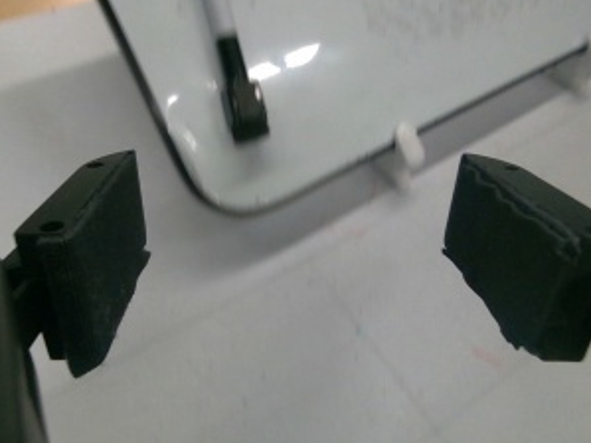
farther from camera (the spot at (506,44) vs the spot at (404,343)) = spot at (506,44)
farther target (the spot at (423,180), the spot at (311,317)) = spot at (423,180)
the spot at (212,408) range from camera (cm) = 17.3
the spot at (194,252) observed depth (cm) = 21.5
